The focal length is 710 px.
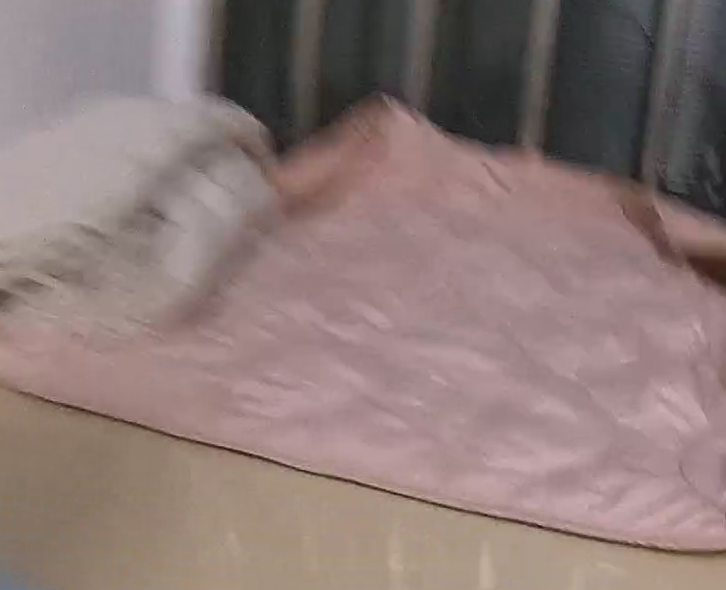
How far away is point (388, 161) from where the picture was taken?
0.740m

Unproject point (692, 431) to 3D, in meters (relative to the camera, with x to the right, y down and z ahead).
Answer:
(0.157, 0.062, 0.308)

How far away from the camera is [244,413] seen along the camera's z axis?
0.333 meters

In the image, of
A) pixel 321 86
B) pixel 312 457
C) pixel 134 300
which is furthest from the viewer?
pixel 321 86

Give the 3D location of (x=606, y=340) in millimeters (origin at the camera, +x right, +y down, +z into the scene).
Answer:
(147, 25, 413)

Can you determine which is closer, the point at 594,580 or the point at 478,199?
the point at 594,580

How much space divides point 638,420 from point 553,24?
0.524 metres

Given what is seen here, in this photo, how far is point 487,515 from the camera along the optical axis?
0.869 feet

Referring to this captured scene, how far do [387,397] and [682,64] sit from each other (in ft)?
1.878

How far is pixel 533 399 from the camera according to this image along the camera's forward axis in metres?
0.341

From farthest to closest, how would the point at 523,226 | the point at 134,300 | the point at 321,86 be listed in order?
the point at 321,86
the point at 523,226
the point at 134,300

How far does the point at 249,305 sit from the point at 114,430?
5.62 inches

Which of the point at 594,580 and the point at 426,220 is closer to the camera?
the point at 594,580

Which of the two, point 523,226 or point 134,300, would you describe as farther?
point 523,226

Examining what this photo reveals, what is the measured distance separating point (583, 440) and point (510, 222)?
1.250ft

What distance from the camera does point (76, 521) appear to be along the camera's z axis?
268 millimetres

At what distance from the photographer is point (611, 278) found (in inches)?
20.67

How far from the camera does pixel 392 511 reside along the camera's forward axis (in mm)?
270

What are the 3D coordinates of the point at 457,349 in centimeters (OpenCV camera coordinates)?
(5.3, 3.1, 39.7)

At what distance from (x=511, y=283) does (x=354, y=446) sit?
0.245 metres

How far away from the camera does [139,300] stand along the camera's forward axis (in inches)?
16.43

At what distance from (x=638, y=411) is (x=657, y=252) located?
0.299m

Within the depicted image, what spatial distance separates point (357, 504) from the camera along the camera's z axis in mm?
275
